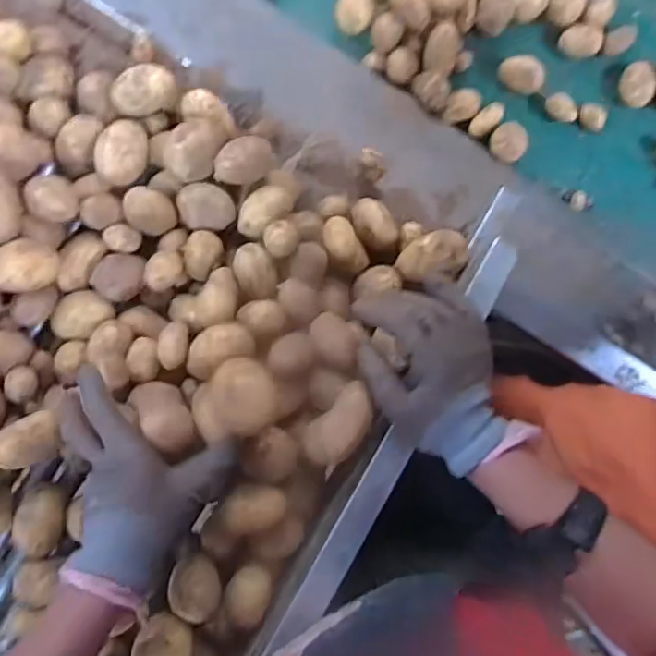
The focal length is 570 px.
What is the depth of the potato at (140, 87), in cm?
53.3
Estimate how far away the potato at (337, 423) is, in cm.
44.1
